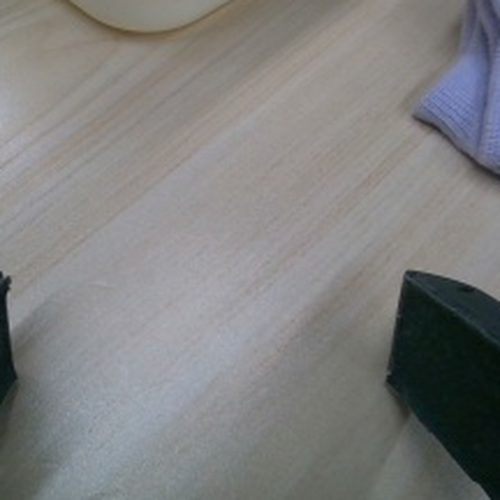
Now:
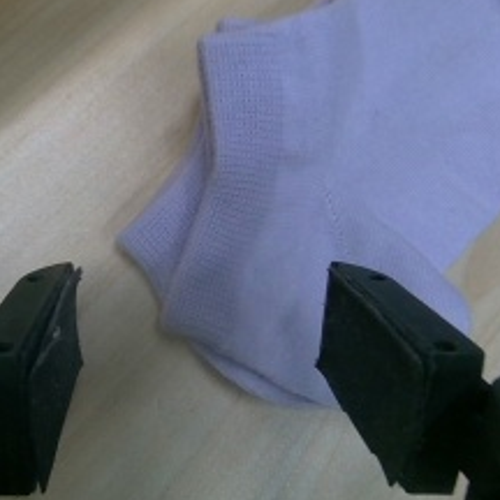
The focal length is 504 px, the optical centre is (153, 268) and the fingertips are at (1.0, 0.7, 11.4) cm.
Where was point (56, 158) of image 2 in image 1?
[345, 67]
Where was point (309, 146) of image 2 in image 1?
out of view
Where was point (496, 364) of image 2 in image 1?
out of view
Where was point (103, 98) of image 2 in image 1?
[372, 32]
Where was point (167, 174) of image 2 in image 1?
[446, 70]
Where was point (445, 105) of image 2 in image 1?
out of view
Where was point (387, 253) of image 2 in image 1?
out of view
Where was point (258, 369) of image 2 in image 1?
out of view
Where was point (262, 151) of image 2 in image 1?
out of view
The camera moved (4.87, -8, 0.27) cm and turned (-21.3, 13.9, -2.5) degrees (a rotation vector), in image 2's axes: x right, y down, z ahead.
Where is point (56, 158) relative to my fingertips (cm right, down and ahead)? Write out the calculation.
In image 1: (345, 67)
Lens distortion: small
Without the rotation = (345, 67) rotated by (21.3, -13.9, 2.5) degrees = (258, -167)
Shift in y = -167 − 158 = -325 px
Pixels from centre = -167 − 268 = -435 px
Depth = (focal length × move down − pixels from centre × move ahead) ÷ shift = (504 × (-8) − (-435) × 0.27) ÷ (-325) = (-4032 − (-117.45)) ÷ (-325) = -3914.55 ÷ (-325) = 12.0 cm
Right of the camera = (x − centre x) × depth ÷ focal length = (56 − 153) × 12.0 ÷ 504 = -2.3 cm
Down from the camera = (y − centre y) × depth ÷ focal length = (158 − 268) × 12.0 ÷ 504 = -2.6 cm
Offset = (right, down, depth) − fingertips = (-2.3, -2.6, 12.0) − (1.0, 0.7, 11.4) = (-3.3, -3.3, 0.6) cm
Between the fingers? no
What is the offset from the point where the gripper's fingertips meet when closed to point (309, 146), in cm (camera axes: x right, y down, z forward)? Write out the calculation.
In image 1: out of view, so can't triangulate
Depth by eye ≈ 12.1 cm
Right of the camera = (x − centre x) × depth ÷ focal length = (309 − 153) × 12.1 ÷ 504 = 3.7 cm
Down from the camera = (y − centre y) × depth ÷ focal length = (146 − 268) × 12.1 ÷ 504 = -2.9 cm
Offset = (right, down, depth) − fingertips = (3.7, -2.9, 12.1) − (1.0, 0.7, 11.4) = (2.7, -3.6, 0.7) cm
Between the fingers? no
